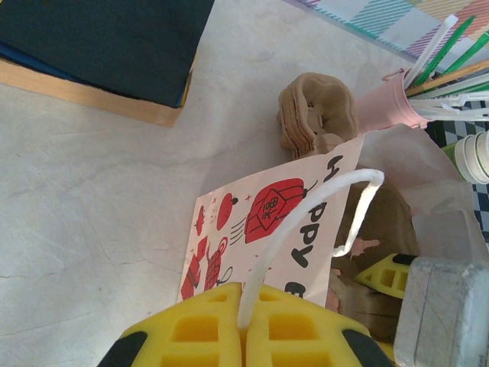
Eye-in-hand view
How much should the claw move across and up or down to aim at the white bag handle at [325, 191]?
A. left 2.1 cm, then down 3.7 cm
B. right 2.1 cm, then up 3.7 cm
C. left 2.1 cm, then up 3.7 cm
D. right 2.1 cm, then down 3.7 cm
B

